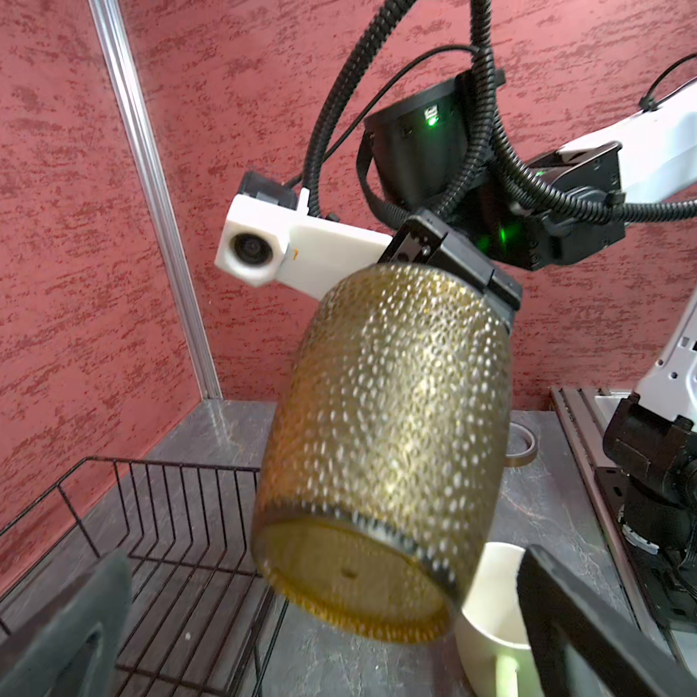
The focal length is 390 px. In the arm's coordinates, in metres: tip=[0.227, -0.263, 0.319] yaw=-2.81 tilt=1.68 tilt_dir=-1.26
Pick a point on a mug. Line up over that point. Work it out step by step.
Mug: at (487, 649)
Going straight down, the gripper lands at: (323, 566)
Error right in the picture ~ 0.081 m
Error up in the picture ~ 0.117 m (measured in the arm's xy plane; from this camera angle, the point appears below the landing spot)
Picture right, in the arm's axes = (cos(yaw), sin(yaw)) = (cos(-2.81), sin(-2.81)) = (-0.946, -0.326)
Picture up, in the arm's axes = (-sin(yaw), cos(yaw)) = (0.326, -0.946)
Move = error right * picture right + error up * picture up = 0.081 * (-0.946, -0.326) + 0.117 * (0.326, -0.946) = (-0.038, -0.137) m
Goal = tip + move = (0.227, -0.263) + (-0.038, -0.137) = (0.189, -0.400) m
Distance to move = sqrt((-0.038)**2 + (-0.137)**2) = 0.142 m
Lined up to begin with (within 0.02 m)? 0.142 >= 0.02, so no
